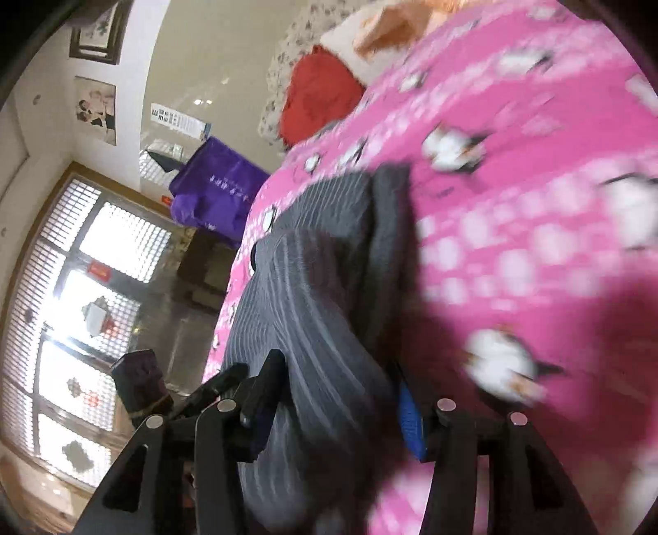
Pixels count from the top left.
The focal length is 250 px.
(1) I need to know which of the spot at pixel [141, 233] and the spot at pixel [471, 131] is farther from the camera.
[A] the spot at pixel [471, 131] [B] the spot at pixel [141, 233]
Solution: [B] the spot at pixel [141, 233]
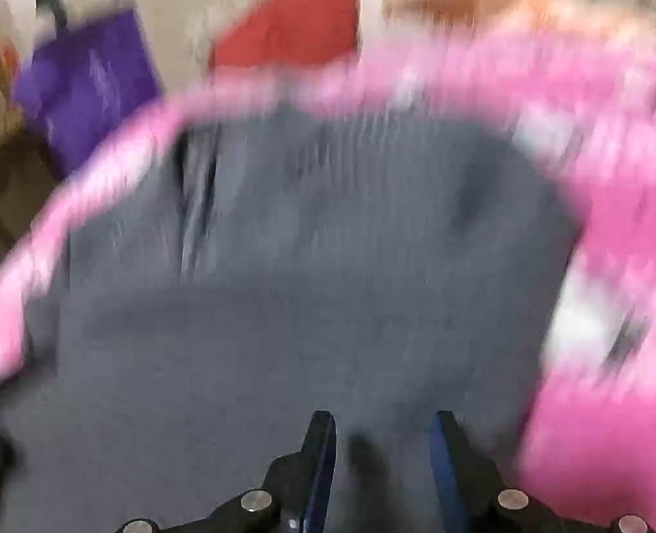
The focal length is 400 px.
(2) I need to know which of the spot at pixel [629, 320] and the spot at pixel [390, 105] is farther from the camera.
[A] the spot at pixel [629, 320] [B] the spot at pixel [390, 105]
Solution: [B] the spot at pixel [390, 105]
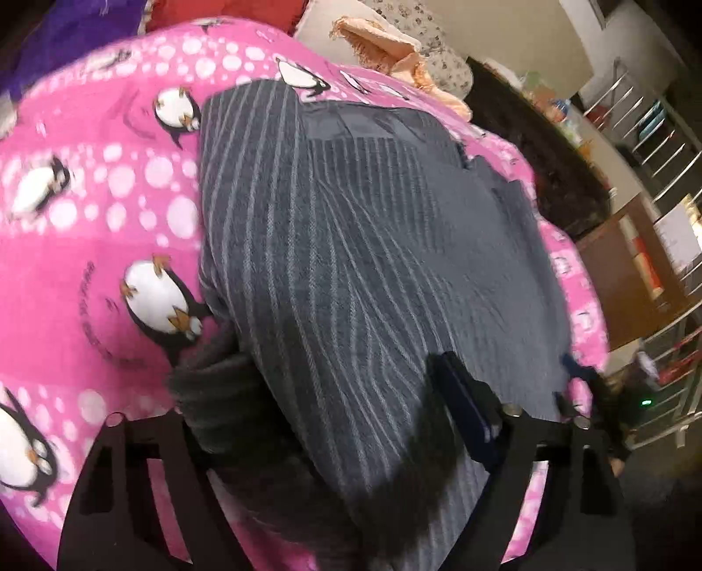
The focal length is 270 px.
(3) I need to know which of the spot at pixel [472, 271] and the spot at pixel [361, 374] is farther from the camera.
[A] the spot at pixel [472, 271] [B] the spot at pixel [361, 374]
Solution: [A] the spot at pixel [472, 271]
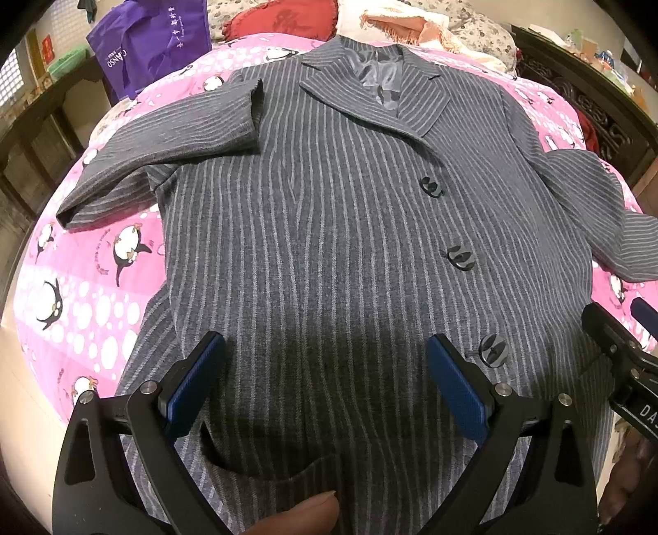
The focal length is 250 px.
(4) I need to know which of the spot at pixel [285, 201] and the spot at pixel [529, 161] is farther from the camera.
[A] the spot at pixel [285, 201] [B] the spot at pixel [529, 161]
Solution: [B] the spot at pixel [529, 161]
